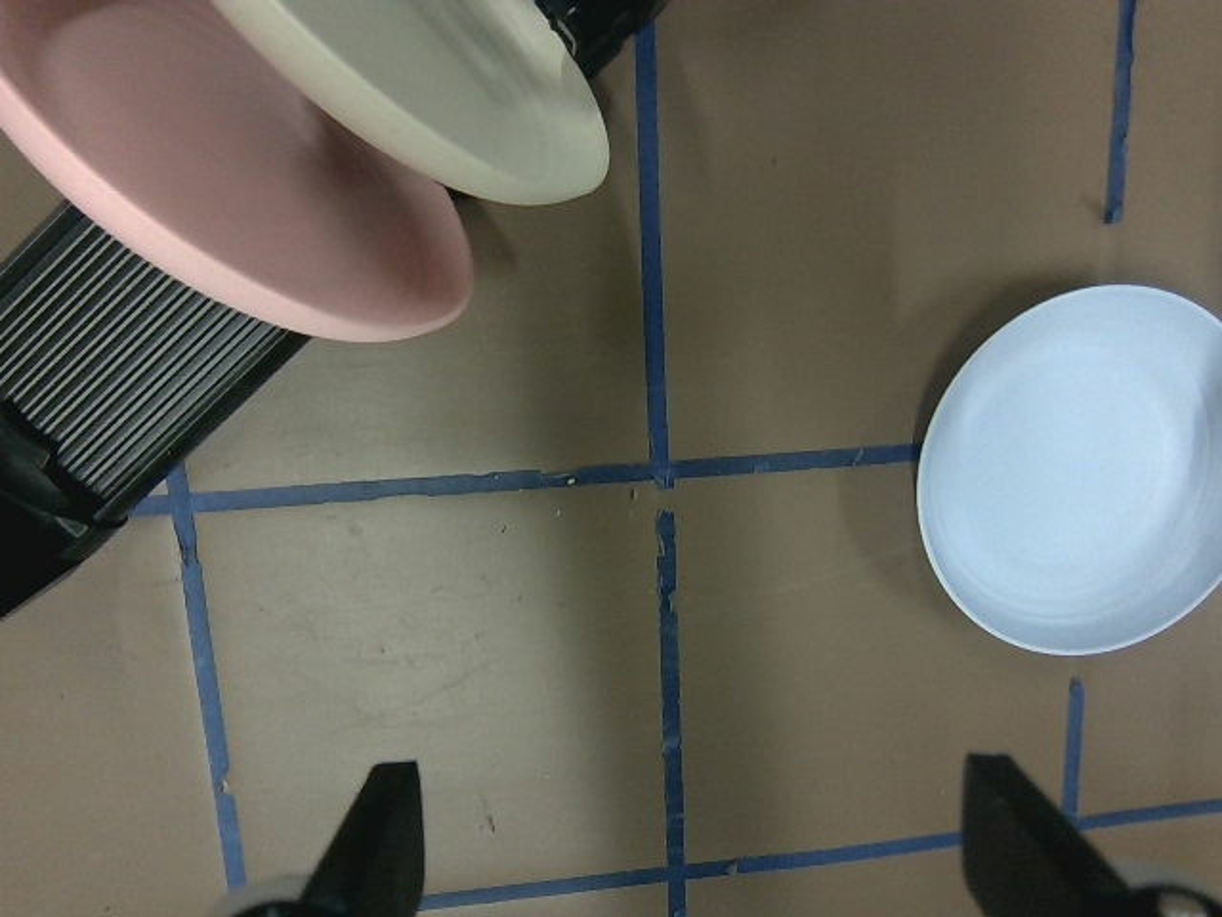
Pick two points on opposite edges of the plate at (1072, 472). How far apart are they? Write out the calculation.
Actual size ≈ 19.8 cm
Edge pixels: (1070, 293), (1070, 654)
Apparent size = 654 − 293 = 361 px
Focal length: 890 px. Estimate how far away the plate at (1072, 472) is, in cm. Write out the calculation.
Depth = focal length × actual size ÷ apparent size = 890 × 19.8 ÷ 361 = 48.8 cm
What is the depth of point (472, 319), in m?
0.439
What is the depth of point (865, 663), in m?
0.502
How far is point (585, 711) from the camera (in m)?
0.488
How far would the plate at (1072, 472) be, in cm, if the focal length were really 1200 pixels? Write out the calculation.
Depth = focal length × actual size ÷ apparent size = 1200 × 19.8 ÷ 361 = 65.8 cm
